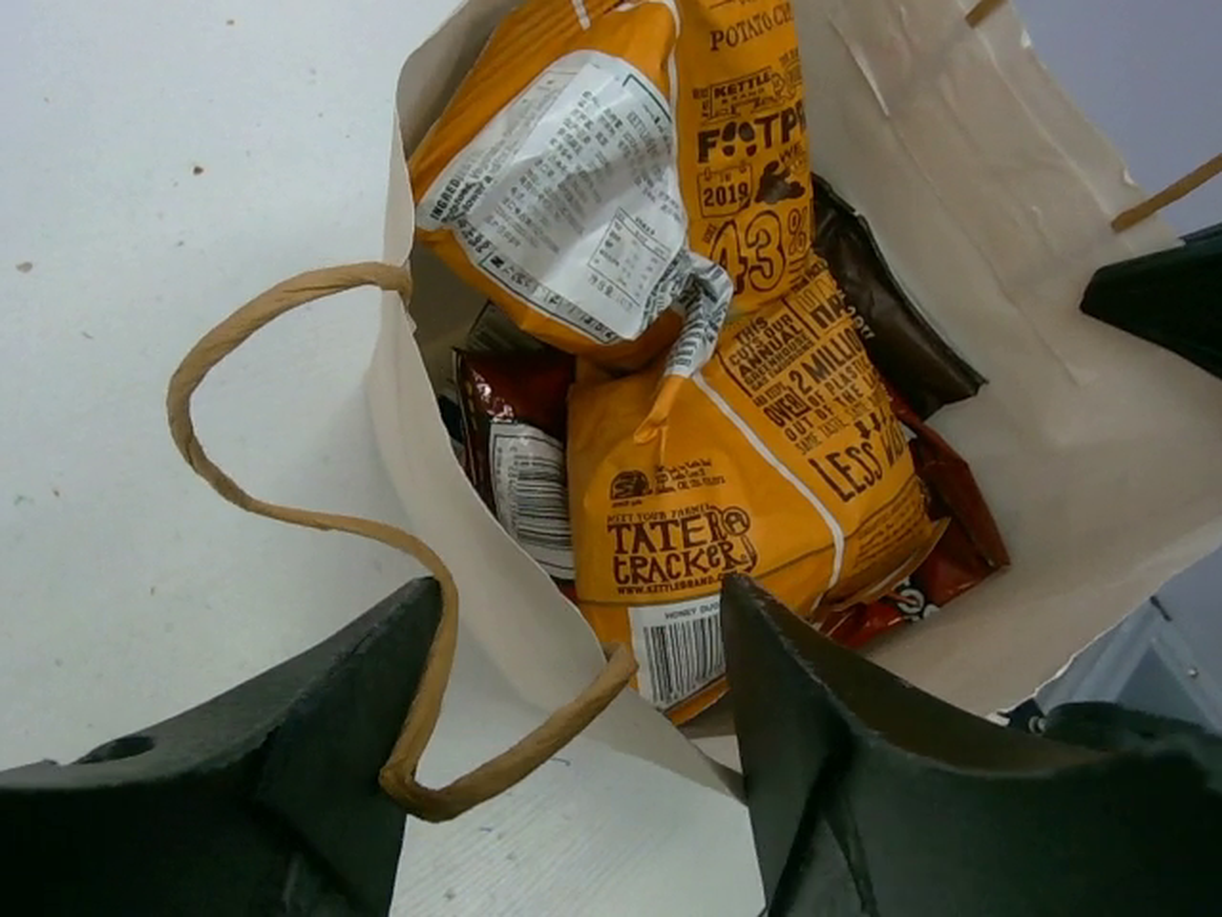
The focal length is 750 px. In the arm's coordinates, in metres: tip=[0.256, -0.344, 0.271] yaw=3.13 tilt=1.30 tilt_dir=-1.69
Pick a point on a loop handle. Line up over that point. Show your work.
Loop handle: at (430, 803)
Spot straight below the gripper: (399, 721)
Error right in the image: about -0.028 m (measured parallel to the ground, though from here the point appears right of the landing spot)
Error up in the image: about -0.039 m
Image right, in the arm's axes = (cos(yaw), sin(yaw)) = (cos(3.13), sin(3.13)) = (-1.000, 0.012)
Image up, in the arm's axes = (-sin(yaw), cos(yaw)) = (-0.012, -1.000)
Move = error right * image right + error up * image up = -0.028 * (-1.000, 0.012) + (-0.039) * (-0.012, -1.000) = (0.028, 0.039) m
New position = tip + move = (0.256, -0.344) + (0.028, 0.039) = (0.284, -0.305) m
Length of the move = sqrt(0.028^2 + 0.039^2) = 0.048 m
Lined up already (within 0.02 m)? 0.048 >= 0.02, so no
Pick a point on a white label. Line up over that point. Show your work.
White label: at (676, 639)
Spot straight below the gripper: (399, 721)
Error right in the image: about 0.048 m
Error up in the image: about 0.005 m
Image right, in the arm's axes = (cos(yaw), sin(yaw)) = (cos(3.13), sin(3.13)) = (-1.000, 0.012)
Image up, in the arm's axes = (-sin(yaw), cos(yaw)) = (-0.012, -1.000)
Move = error right * image right + error up * image up = 0.048 * (-1.000, 0.012) + 0.005 * (-0.012, -1.000) = (-0.048, -0.004) m
New position = tip + move = (0.256, -0.344) + (-0.048, -0.004) = (0.208, -0.348) m
Length of the move = sqrt((-0.048)^2 + (-0.004)^2) = 0.048 m
Lined up already (within 0.02 m)? 0.048 >= 0.02, so no
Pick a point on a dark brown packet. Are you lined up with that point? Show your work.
Dark brown packet: at (905, 348)
Spot straight below the gripper: (399, 721)
Error right in the image: about 0.138 m
Error up in the image: about 0.115 m
Image right, in the arm's axes = (cos(yaw), sin(yaw)) = (cos(3.13), sin(3.13)) = (-1.000, 0.012)
Image up, in the arm's axes = (-sin(yaw), cos(yaw)) = (-0.012, -1.000)
Move = error right * image right + error up * image up = 0.138 * (-1.000, 0.012) + 0.115 * (-0.012, -1.000) = (-0.139, -0.113) m
New position = tip + move = (0.256, -0.344) + (-0.139, -0.113) = (0.117, -0.457) m
Length of the move = sqrt((-0.139)^2 + (-0.113)^2) = 0.179 m
Lined up (within 0.02 m)? 0.179 >= 0.02, so no
